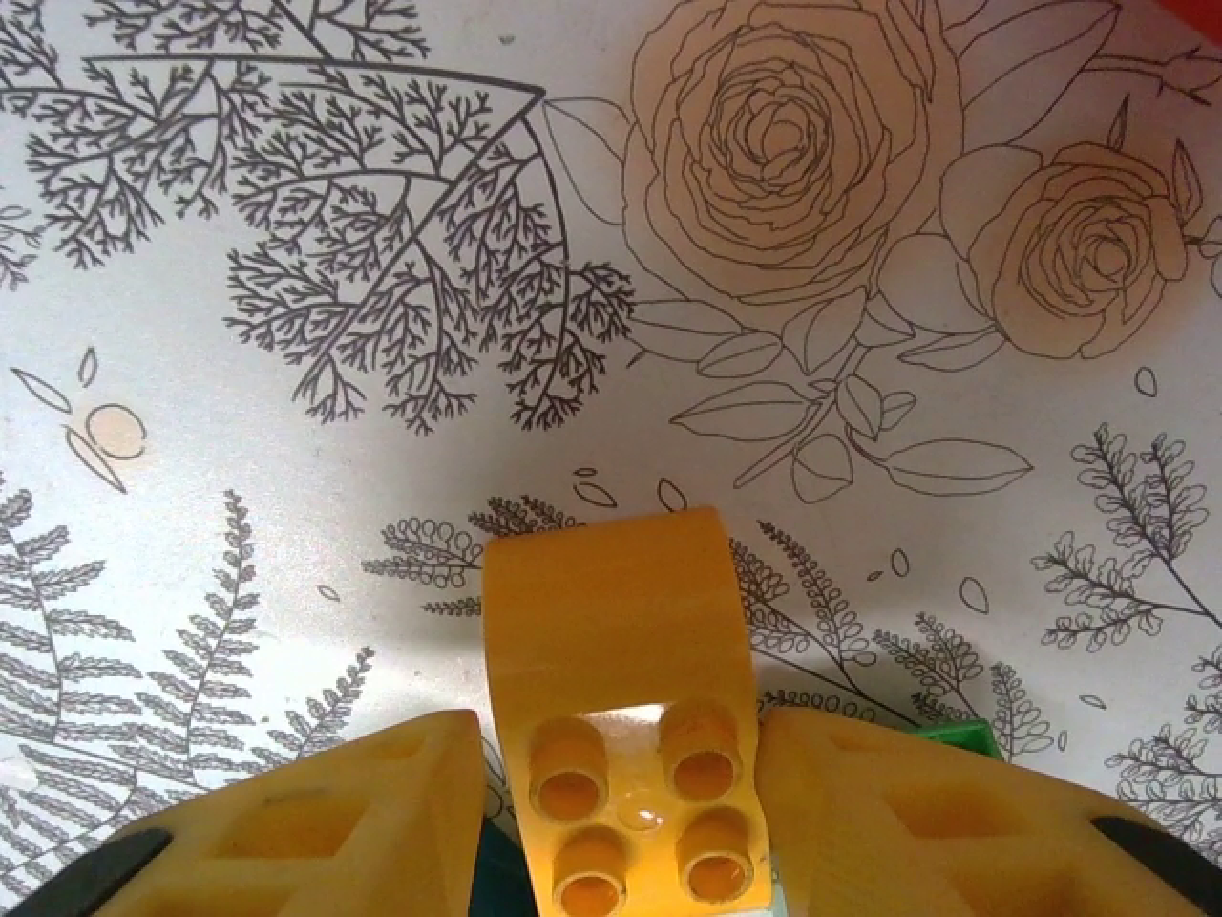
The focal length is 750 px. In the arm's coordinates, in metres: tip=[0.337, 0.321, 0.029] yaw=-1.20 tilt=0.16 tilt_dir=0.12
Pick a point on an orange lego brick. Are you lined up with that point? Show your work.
Orange lego brick: at (623, 688)
Going straight down, the gripper lands at: (626, 742)
Gap right in the image ≈ 0.000 m
Gap up in the image ≈ 0.009 m
Image right, in the arm's axes = (cos(yaw), sin(yaw)) = (cos(-1.20), sin(-1.20)) = (0.362, -0.932)
Image up, in the arm's axes = (-sin(yaw), cos(yaw)) = (0.932, 0.362)
Move = gap right * image right + gap up * image up = 0.000 * (0.362, -0.932) + 0.009 * (0.932, 0.362) = (0.008, 0.003) m
Target = tip + move = (0.337, 0.321) + (0.008, 0.003) = (0.345, 0.324) m
Distance to move = sqrt(0.008^2 + 0.003^2) = 0.009 m
Lined up (within 0.02 m)? 0.009 < 0.02, so yes
